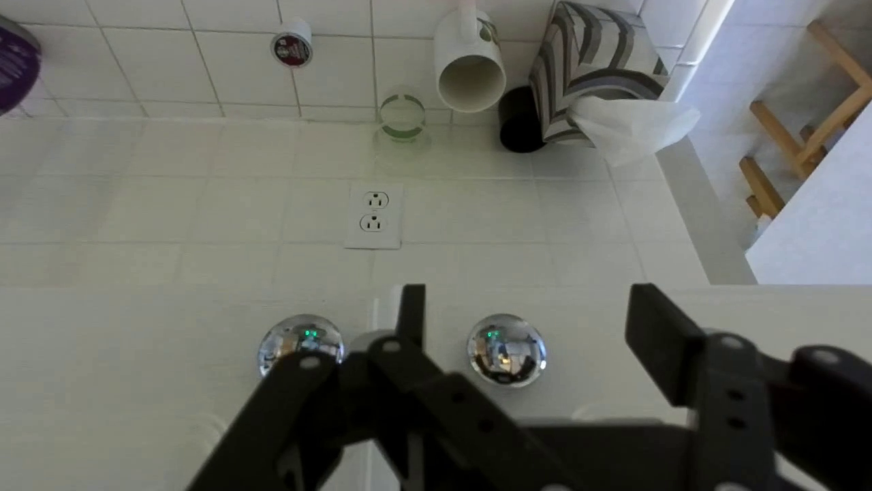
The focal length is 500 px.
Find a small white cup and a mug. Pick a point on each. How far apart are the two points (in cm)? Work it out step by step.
Small white cup: at (293, 43), depth ~ 58.8 cm
Mug: at (466, 50), depth ~ 54.9 cm
Gap across the image ~ 20.3 cm
Depth gap = 58.8 - 54.9 = 3.9 cm
Straight-line distance = sqrt(gap across the image**2 + depth gap**2) = sqrt(20.3**2 + 3.9**2) = 20.7 cm
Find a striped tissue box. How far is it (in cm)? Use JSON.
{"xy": [588, 53], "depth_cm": 54.2}
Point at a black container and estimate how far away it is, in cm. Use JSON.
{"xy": [520, 123], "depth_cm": 68.0}
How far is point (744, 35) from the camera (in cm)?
168.7
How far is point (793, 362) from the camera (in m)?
0.117
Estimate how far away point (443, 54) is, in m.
0.574
